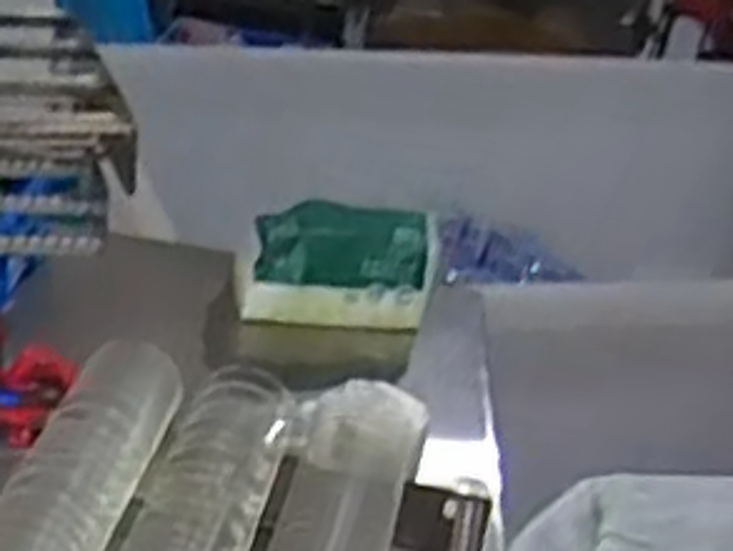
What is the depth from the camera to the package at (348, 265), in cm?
126.0
